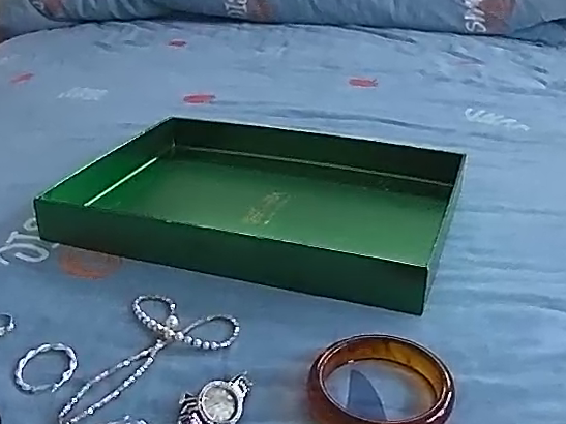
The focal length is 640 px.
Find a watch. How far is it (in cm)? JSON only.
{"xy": [215, 402], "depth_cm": 32.2}
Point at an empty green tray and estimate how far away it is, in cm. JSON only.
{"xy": [231, 240], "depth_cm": 40.7}
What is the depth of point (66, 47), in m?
1.13
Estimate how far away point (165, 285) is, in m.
0.41
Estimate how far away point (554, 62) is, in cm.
126.8
